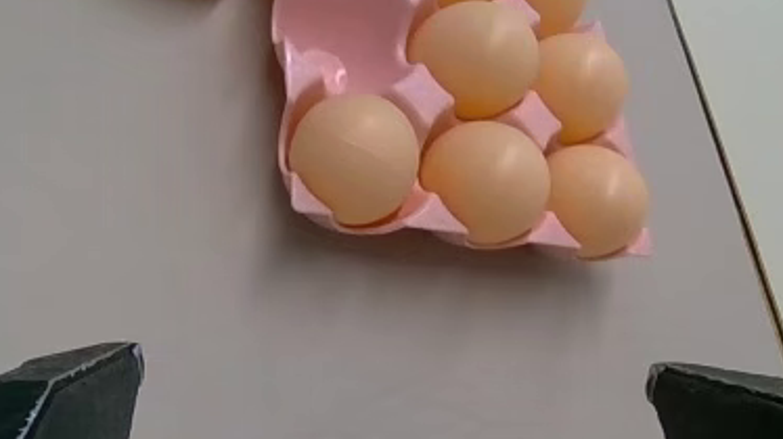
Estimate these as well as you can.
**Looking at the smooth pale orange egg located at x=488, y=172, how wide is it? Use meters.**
roughly 0.04 m

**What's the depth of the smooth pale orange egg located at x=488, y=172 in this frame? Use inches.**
roughly 10 in

